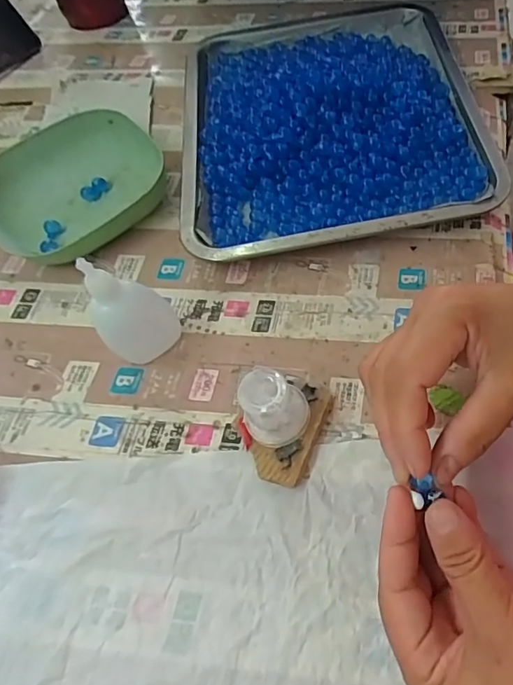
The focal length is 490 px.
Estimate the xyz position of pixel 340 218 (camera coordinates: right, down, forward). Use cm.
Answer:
(7.1, -10.0, 38.0)

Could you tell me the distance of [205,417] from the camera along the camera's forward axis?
345 mm

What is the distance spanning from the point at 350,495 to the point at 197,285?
20.1cm

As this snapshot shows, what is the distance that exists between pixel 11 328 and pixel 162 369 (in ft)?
0.428

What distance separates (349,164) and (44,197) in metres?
0.269

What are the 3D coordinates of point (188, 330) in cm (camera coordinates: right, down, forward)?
(-4.2, -1.1, 38.4)

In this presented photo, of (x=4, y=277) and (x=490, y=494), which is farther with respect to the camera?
(x=4, y=277)

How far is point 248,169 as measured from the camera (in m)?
0.422

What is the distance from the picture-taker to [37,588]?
1.054ft

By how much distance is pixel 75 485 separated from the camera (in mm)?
343

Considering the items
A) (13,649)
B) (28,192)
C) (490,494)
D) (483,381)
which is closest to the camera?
(483,381)

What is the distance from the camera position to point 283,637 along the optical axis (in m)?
0.269

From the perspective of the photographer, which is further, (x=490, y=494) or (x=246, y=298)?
(x=246, y=298)

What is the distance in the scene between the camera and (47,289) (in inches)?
17.32

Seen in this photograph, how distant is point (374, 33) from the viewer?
19.22 inches

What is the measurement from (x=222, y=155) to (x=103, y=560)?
1.024ft

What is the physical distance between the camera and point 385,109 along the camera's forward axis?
0.403 meters

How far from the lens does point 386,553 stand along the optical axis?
21.9 cm

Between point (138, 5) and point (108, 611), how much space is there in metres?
0.684

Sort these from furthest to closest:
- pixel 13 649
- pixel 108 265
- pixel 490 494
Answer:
pixel 108 265
pixel 13 649
pixel 490 494

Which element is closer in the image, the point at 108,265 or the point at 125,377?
the point at 125,377

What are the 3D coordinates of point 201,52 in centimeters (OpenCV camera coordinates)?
(-4.9, -30.6, 52.9)

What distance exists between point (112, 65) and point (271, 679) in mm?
604
